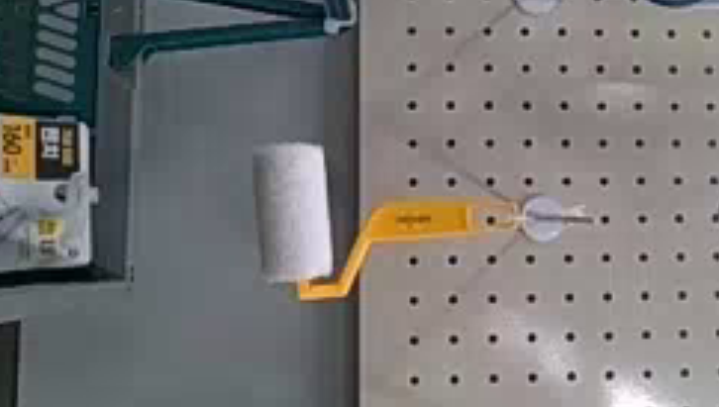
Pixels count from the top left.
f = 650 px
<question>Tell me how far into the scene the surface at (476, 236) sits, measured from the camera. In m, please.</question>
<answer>0.47 metres.</answer>
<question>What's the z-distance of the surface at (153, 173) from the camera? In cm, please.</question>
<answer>52 centimetres.</answer>
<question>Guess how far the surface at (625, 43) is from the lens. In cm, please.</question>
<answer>48 centimetres.</answer>
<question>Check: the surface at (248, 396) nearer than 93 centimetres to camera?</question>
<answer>Yes.</answer>
